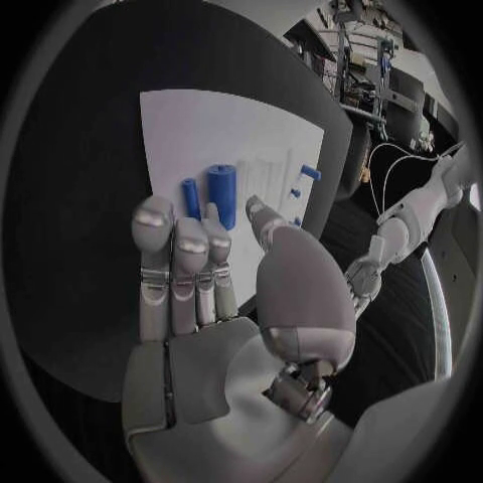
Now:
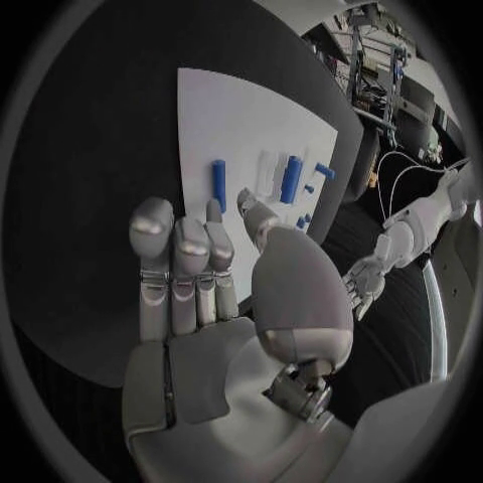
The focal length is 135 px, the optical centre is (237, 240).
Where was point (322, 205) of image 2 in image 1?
[313, 207]
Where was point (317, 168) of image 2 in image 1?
[303, 171]
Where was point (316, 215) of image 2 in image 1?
[307, 218]
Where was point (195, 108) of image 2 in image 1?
[163, 128]
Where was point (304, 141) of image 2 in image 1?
[286, 145]
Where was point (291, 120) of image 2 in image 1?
[269, 125]
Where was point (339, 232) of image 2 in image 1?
[334, 231]
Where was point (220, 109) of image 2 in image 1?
[190, 124]
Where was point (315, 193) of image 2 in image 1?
[303, 196]
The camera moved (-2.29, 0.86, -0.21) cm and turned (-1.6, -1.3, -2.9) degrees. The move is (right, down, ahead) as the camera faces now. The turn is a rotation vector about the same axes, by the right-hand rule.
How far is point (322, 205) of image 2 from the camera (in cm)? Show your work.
Same point in image 1: (313, 207)
Lens distortion: too large to triangulate
Estimated depth ~ 42.2 cm
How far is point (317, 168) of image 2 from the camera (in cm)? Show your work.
Same point in image 1: (303, 171)
Lens distortion: too large to triangulate
Estimated depth ~ 24.6 cm
